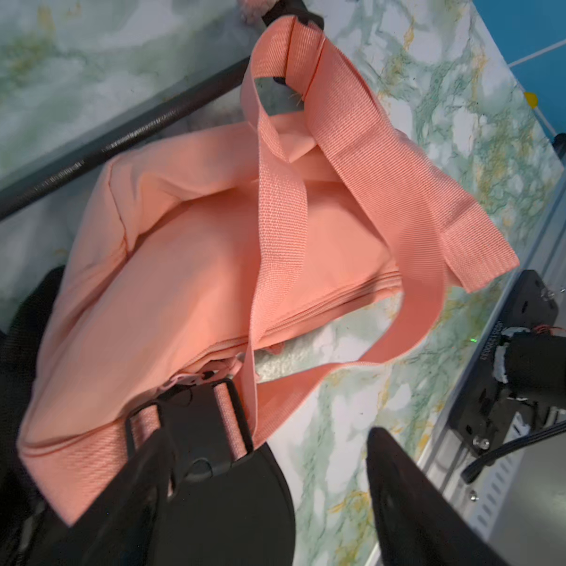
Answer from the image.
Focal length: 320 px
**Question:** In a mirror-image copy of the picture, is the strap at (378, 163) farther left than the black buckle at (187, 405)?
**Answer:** yes

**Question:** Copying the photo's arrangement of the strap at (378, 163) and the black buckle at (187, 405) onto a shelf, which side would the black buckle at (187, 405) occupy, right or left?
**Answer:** left

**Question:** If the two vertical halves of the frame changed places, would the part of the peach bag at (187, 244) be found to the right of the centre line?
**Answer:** yes

